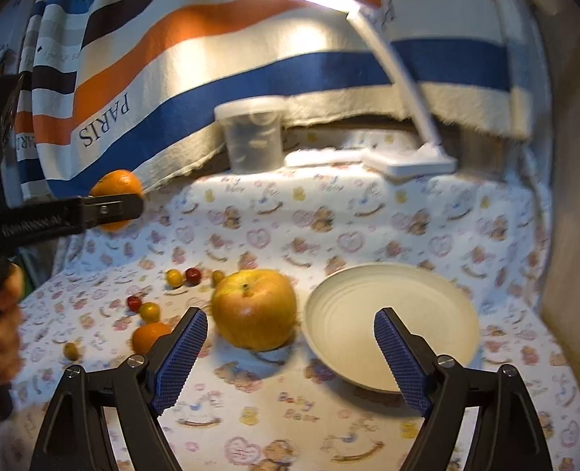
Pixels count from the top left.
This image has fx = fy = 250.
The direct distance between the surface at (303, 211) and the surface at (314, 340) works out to 6.7 inches.
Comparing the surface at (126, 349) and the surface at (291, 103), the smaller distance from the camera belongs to the surface at (126, 349).
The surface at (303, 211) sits 12.9 inches from the camera.
